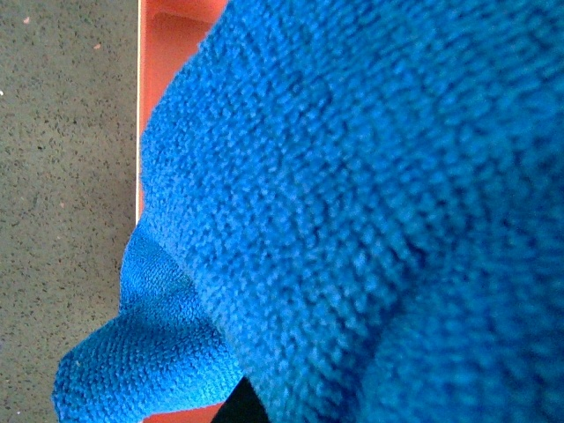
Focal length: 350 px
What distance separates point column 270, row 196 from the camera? 6.1 cm
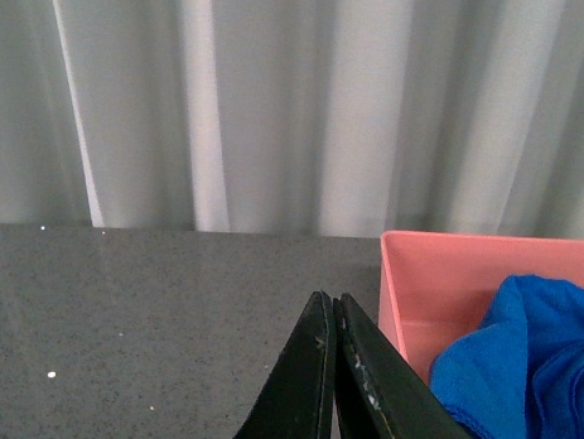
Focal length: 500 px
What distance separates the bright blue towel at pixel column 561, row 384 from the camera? 37.8 cm
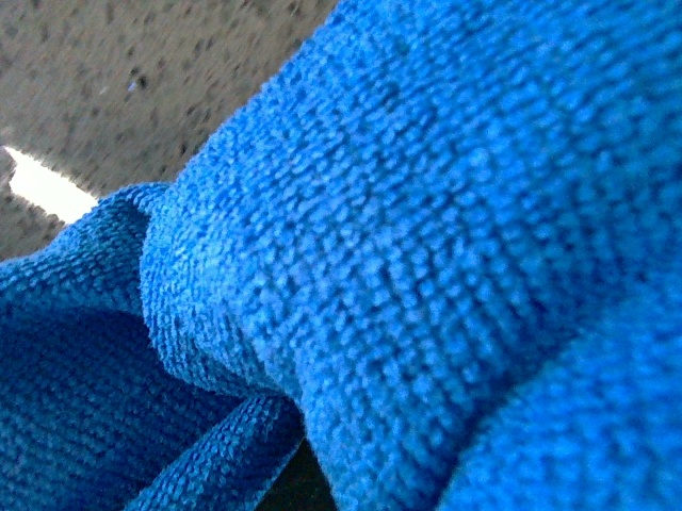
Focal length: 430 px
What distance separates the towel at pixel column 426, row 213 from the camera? 5.2 cm
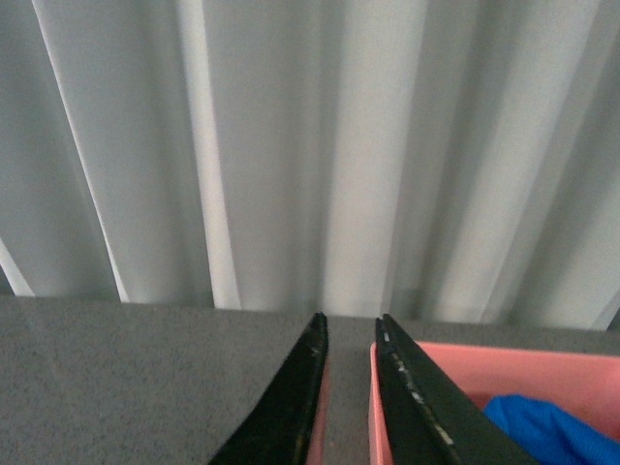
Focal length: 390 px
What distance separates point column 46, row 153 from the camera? 48.6 cm
